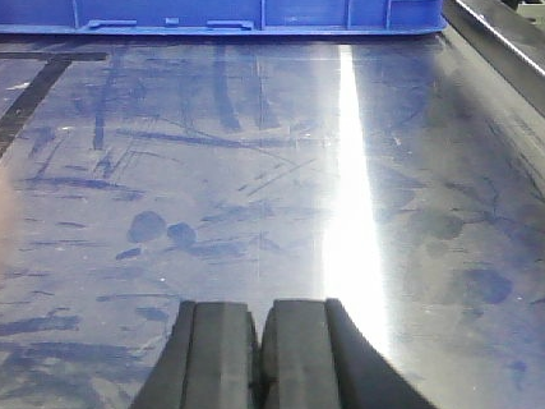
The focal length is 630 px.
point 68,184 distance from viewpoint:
29.9 cm
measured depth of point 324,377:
9.1 cm
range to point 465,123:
36.4 cm
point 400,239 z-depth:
26.4 cm
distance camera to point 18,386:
19.7 cm
